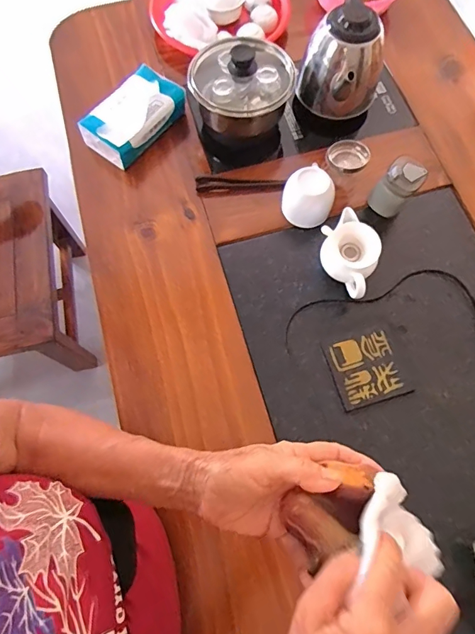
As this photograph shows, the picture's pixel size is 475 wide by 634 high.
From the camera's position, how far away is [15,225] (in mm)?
1167

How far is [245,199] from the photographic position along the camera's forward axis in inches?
26.38

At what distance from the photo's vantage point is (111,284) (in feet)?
2.047

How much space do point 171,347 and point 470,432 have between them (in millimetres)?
416

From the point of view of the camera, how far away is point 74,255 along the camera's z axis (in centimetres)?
134.8

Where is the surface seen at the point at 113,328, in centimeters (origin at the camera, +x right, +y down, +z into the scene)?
(-17.9, 1.7, 60.4)

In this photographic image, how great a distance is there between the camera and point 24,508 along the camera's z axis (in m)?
0.301

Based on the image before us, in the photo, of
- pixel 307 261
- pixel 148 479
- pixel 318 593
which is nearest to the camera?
pixel 318 593

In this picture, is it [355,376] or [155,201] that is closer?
[355,376]

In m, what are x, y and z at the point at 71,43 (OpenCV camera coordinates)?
(-0.334, -0.549, 0.822)

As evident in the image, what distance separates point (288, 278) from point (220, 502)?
37.4 centimetres

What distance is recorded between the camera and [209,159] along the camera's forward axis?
0.788 metres

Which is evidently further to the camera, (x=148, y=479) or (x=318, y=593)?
(x=148, y=479)

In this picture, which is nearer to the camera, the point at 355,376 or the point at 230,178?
the point at 355,376

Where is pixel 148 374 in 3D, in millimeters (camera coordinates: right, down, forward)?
(-122, 78, 576)

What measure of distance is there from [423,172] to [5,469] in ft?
1.967

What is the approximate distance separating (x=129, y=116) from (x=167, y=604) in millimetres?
664

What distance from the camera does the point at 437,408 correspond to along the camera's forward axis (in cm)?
57.0

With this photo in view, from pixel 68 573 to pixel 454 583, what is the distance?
0.459 meters

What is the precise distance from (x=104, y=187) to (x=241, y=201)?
0.228 meters

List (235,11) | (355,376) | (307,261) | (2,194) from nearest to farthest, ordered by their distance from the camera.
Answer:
(355,376) < (307,261) < (235,11) < (2,194)

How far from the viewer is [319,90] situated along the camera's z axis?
2.250ft

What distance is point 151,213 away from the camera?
2.161ft
